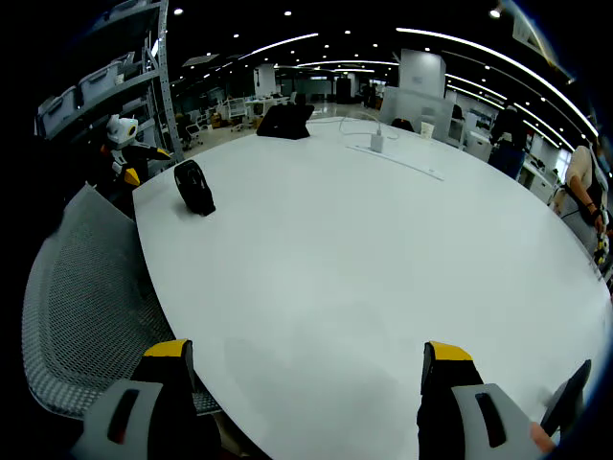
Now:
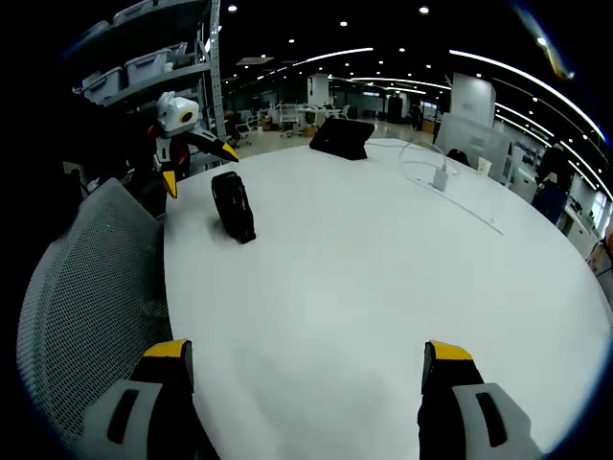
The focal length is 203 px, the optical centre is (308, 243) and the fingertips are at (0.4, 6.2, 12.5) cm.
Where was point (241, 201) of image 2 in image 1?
[200, 182]
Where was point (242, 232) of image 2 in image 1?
[204, 206]
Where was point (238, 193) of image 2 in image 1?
[198, 175]
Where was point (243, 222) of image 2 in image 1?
[204, 199]
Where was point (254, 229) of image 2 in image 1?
[213, 203]
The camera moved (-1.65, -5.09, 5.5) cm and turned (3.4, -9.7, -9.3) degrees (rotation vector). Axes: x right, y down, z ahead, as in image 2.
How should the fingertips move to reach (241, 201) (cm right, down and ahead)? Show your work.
In image 1: (200, 182)
Lens distortion: too large to triangulate
Estimated depth ≈ 28.2 cm
Right of the camera ≈ -9.8 cm
Down from the camera ≈ -6.1 cm
From the fingertips = (right, down, depth) − fingertips = (-9.8, -6.1, 28.2) − (0.4, 6.2, 12.5) = (-10.2, -12.3, 15.7) cm
Between the fingers? no
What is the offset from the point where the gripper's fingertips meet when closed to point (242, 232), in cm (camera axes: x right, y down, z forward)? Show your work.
In image 1: (204, 206)
Lens distortion: too large to triangulate
Estimated depth ≈ 28.4 cm
Right of the camera ≈ -9.5 cm
Down from the camera ≈ -1.6 cm
From the fingertips = (right, down, depth) − fingertips = (-9.5, -1.6, 28.4) − (0.4, 6.2, 12.5) = (-9.9, -7.8, 15.9) cm
Between the fingers? no
